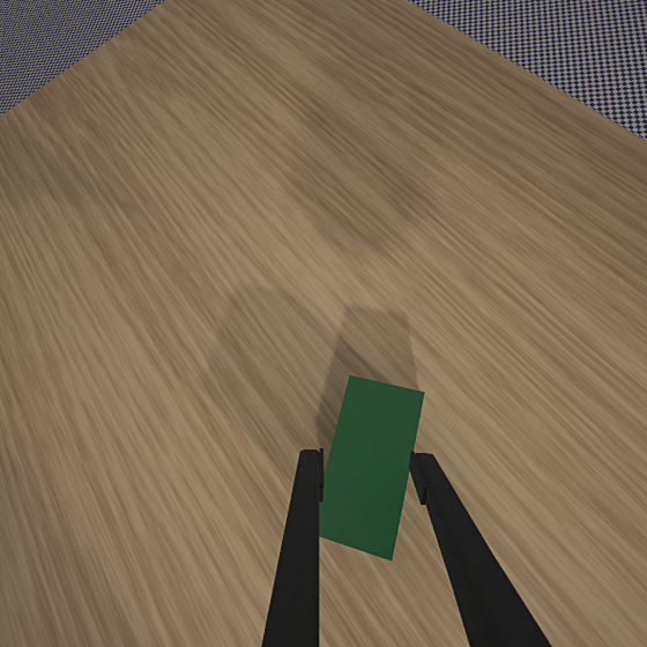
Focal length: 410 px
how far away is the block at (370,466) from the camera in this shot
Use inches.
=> Somewhere near 8 inches.
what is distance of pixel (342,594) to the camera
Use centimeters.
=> Looks like 25 centimeters.
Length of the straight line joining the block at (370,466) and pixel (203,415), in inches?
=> Best guess: 6 inches.
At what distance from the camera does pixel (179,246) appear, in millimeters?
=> It's 364 millimeters away.
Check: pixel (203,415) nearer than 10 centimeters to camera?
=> No
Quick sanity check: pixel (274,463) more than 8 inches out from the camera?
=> Yes
